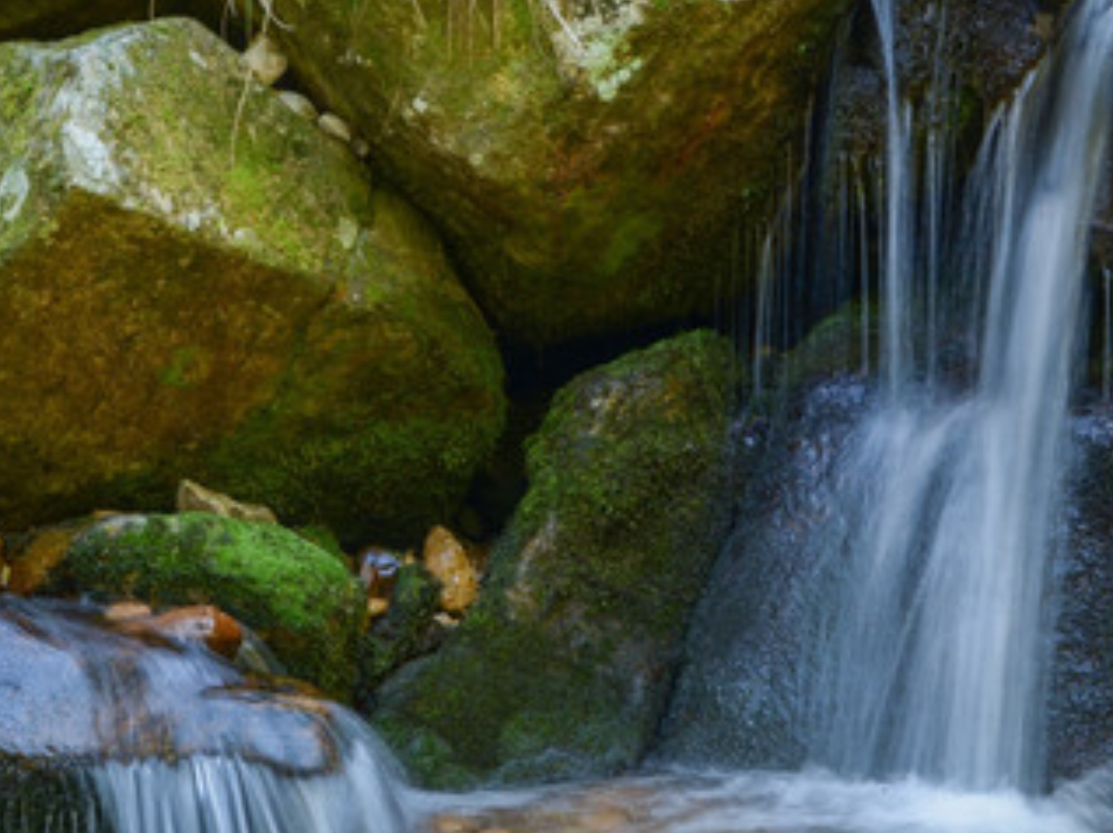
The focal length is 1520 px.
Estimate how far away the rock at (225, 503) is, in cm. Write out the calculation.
Edge pixels: (175, 500), (276, 515)
Real span ≈ 34.5 cm
Span in pixels = √((276 - 175)² + (515 - 500)²) = 102 px
Distance from the camera = focal length · real span / span in pixels = 1520 · 34.5 / 102 = 514.1 cm
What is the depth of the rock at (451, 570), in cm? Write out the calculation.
Edge pixels: (434, 527), (467, 609)
Real span ≈ 31.5 cm
Span in pixels = √((467 - 434)² + (609 - 527)²) = 88 px
Distance from the camera = focal length · real span / span in pixels = 1520 · 31.5 / 88 = 544.1 cm
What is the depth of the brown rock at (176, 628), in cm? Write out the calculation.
Edge pixels: (122, 613), (243, 646)
Real span ≈ 36.6 cm
Span in pixels = √((243 - 122)² + (646 - 613)²) = 125 px
Distance from the camera = focal length · real span / span in pixels = 1520 · 36.6 / 125 = 445.1 cm
